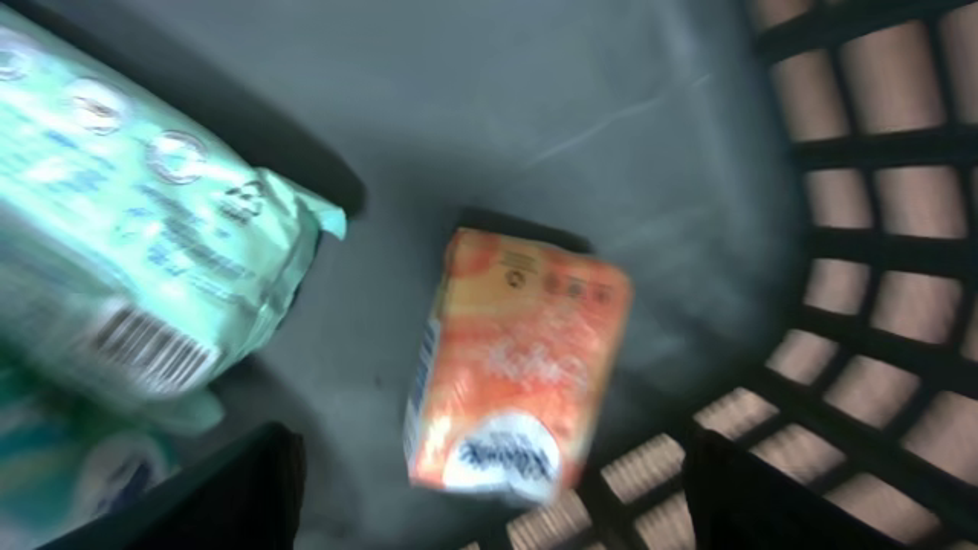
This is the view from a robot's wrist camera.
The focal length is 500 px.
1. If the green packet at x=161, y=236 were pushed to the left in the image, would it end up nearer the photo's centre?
no
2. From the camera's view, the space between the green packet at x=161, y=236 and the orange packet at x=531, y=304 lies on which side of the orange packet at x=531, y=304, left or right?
left
